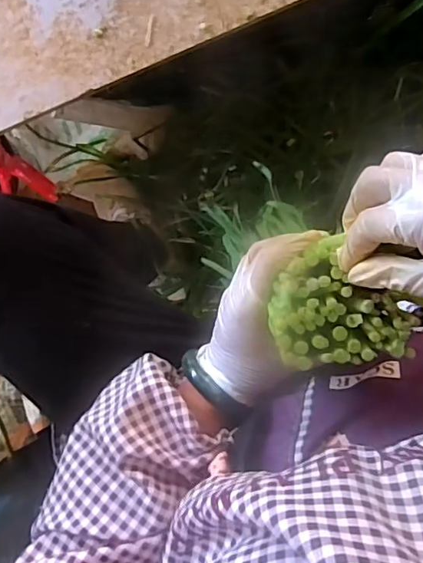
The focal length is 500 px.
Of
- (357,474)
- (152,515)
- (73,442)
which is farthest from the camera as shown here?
(73,442)

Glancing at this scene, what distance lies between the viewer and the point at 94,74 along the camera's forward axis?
23.39 inches

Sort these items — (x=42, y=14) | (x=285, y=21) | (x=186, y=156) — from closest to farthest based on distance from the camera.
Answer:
(x=42, y=14) < (x=285, y=21) < (x=186, y=156)

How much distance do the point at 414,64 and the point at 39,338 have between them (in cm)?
64.6

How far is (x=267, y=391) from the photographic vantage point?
0.413m

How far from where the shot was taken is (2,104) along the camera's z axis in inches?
24.06

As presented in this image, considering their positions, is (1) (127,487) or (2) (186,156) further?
(2) (186,156)

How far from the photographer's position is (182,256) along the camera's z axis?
0.816 meters

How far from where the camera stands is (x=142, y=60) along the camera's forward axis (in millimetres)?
582

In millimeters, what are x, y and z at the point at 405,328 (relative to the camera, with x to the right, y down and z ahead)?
(123, 29, 312)

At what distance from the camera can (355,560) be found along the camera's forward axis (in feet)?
0.698

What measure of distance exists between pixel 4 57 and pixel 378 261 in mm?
536

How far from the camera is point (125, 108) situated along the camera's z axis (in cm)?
75.2

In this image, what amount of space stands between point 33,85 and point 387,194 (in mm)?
495

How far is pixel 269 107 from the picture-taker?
2.237 ft

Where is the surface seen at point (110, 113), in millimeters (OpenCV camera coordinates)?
(-149, -252, 740)

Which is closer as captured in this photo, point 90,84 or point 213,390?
point 213,390

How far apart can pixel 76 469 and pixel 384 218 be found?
11.58 inches

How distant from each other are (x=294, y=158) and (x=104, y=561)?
0.534 metres

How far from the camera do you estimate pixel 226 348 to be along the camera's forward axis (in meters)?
0.398

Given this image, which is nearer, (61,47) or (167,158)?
(61,47)

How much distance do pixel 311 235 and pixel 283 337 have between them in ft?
0.327

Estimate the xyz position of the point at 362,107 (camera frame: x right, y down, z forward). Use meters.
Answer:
(0.219, -0.253, 0.689)
